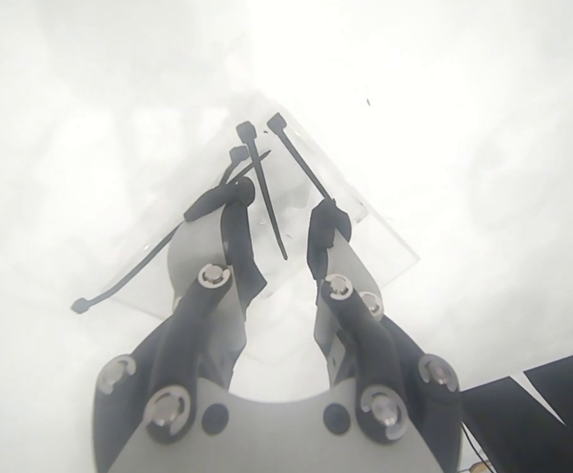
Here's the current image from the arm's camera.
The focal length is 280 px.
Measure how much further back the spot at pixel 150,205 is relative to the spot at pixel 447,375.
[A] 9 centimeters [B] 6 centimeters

B

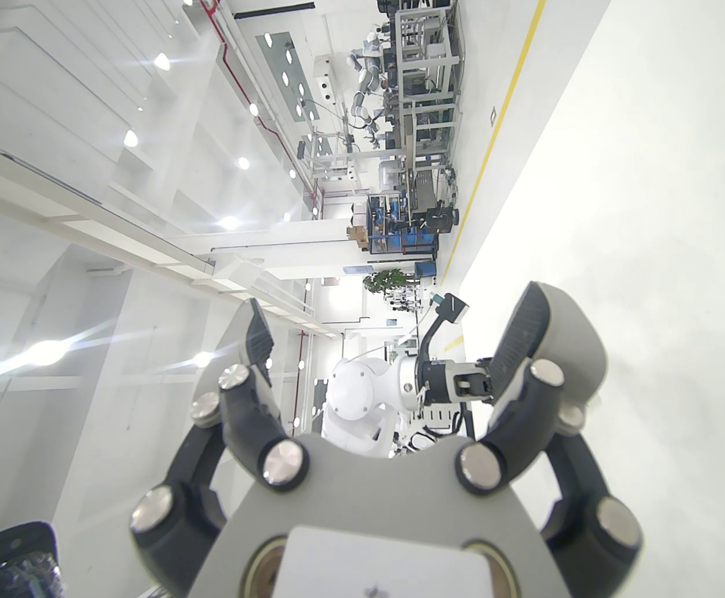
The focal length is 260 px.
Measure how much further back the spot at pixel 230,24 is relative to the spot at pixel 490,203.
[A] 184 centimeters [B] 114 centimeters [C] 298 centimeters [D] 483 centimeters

A

